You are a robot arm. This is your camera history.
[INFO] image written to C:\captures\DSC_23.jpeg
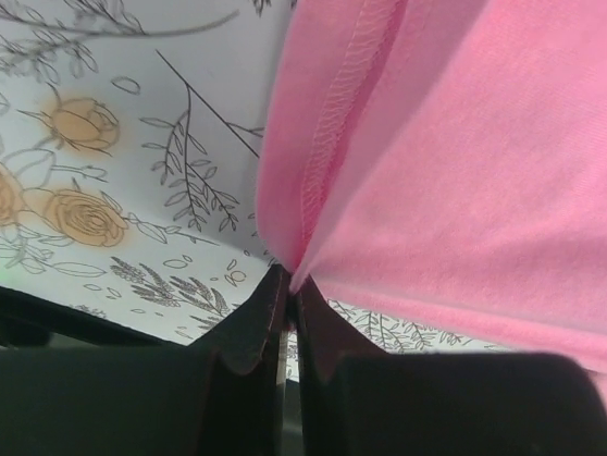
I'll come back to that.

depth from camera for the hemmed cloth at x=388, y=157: 114 mm.
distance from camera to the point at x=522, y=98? 102 mm.
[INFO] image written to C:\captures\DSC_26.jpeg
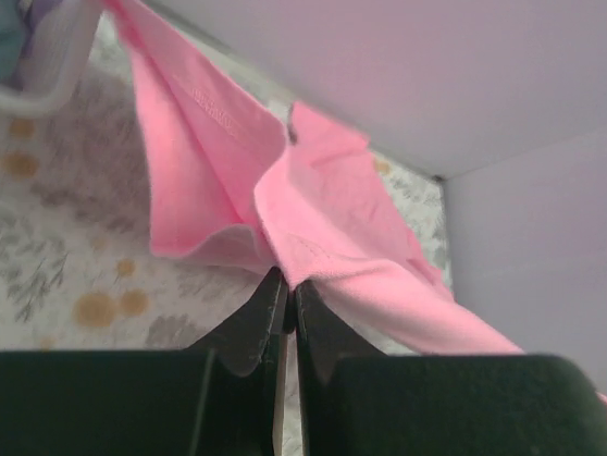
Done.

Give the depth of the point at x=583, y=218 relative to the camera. 810 mm.
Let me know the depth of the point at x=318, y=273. 141 mm.
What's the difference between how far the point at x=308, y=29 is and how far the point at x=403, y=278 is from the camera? 452 mm.
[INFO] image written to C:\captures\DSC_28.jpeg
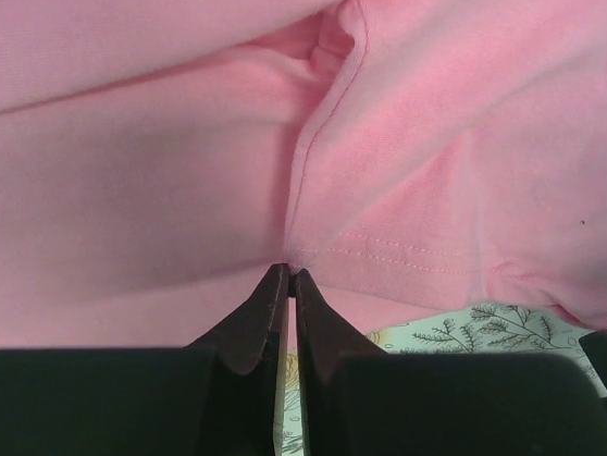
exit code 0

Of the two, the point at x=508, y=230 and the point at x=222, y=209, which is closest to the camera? The point at x=222, y=209.
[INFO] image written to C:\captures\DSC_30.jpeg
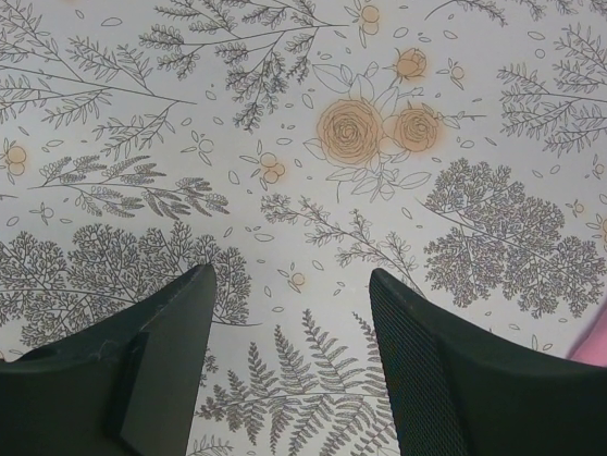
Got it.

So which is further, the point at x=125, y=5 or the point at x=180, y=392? The point at x=125, y=5.
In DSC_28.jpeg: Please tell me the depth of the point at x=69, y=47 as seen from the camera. 101 mm.
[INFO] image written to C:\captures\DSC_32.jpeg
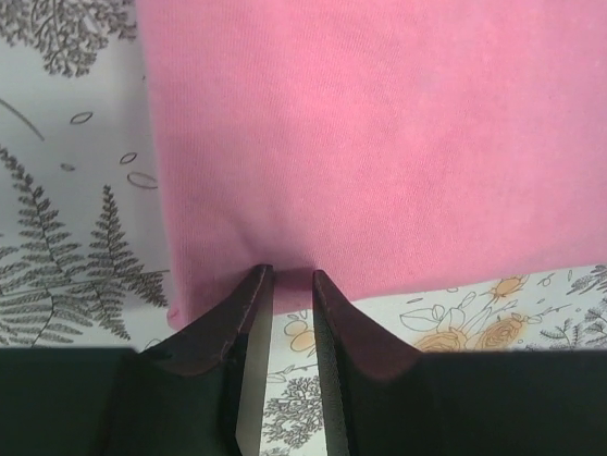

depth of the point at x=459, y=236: 169 mm.
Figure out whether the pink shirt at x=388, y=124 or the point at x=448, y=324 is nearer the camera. The pink shirt at x=388, y=124.
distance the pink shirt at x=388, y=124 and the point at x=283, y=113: 35 mm.
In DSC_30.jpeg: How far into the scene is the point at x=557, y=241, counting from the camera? 270 mm.
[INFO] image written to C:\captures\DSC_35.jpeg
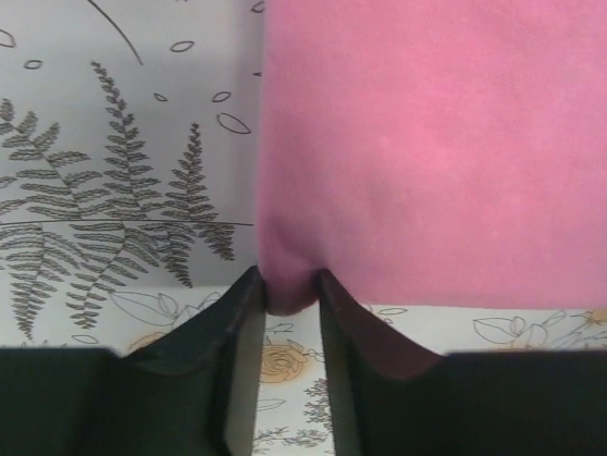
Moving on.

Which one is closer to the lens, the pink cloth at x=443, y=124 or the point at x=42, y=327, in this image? The pink cloth at x=443, y=124.
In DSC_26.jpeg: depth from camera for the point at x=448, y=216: 1014 mm.
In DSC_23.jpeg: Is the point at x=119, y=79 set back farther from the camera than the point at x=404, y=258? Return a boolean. False
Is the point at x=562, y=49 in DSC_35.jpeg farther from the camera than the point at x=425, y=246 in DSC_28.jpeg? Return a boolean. False
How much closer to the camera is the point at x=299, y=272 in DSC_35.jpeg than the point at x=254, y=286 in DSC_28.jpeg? 28 mm.
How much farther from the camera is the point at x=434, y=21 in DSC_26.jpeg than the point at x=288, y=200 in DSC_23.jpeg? 463 mm.
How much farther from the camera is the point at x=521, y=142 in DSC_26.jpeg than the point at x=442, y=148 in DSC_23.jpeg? 768 mm.
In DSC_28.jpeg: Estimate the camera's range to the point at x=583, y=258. 194 mm.
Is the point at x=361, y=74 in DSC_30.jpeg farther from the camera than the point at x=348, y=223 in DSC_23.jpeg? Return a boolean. True
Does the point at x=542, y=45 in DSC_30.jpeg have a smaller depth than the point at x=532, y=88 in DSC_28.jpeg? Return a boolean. False
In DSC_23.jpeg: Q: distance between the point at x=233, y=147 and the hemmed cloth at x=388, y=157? 43 mm.
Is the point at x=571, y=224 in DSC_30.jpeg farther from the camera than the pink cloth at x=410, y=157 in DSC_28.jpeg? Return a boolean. True
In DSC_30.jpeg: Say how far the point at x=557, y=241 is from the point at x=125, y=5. 296 mm.
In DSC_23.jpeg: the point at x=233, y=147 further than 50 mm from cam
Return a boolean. True
